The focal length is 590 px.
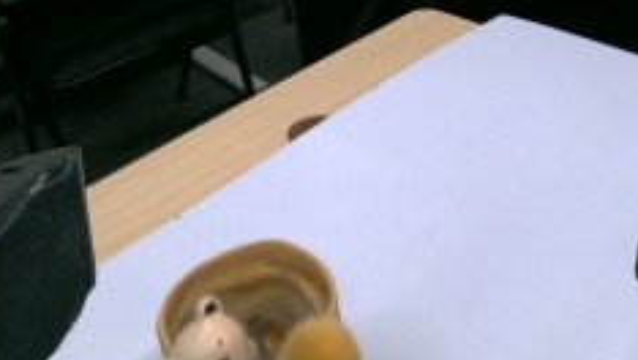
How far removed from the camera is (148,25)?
1146mm

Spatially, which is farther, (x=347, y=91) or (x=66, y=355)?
(x=347, y=91)

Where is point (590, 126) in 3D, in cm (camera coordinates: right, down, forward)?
(21.0, -4.2, 45.4)

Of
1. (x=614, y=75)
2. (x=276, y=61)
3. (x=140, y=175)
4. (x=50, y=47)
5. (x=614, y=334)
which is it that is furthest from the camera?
(x=276, y=61)

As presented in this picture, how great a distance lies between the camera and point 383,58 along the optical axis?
58.6 centimetres

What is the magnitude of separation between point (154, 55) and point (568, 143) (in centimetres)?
86.3

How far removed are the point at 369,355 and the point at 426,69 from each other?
30.0 cm

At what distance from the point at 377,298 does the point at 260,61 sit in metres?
1.611

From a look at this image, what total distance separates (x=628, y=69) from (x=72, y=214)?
536 mm

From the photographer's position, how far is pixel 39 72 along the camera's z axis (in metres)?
1.043

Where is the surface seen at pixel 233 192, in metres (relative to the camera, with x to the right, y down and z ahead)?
(-0.061, 0.008, 0.420)

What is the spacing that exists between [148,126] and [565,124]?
1346 millimetres

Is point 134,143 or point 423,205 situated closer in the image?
point 423,205

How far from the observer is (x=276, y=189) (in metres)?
0.419

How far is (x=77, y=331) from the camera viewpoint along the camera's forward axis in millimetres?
339

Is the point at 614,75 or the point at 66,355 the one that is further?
the point at 614,75

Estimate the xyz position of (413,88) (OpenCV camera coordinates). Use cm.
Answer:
(8.1, -8.0, 51.0)

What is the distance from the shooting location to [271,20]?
2.084m

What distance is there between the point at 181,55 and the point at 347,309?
93.3 centimetres

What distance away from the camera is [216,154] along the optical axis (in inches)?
19.11

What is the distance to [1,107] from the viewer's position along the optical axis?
1747mm

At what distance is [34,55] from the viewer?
3.500 ft

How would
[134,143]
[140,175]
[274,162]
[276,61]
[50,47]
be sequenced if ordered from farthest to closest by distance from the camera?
[276,61] > [134,143] > [50,47] > [140,175] > [274,162]
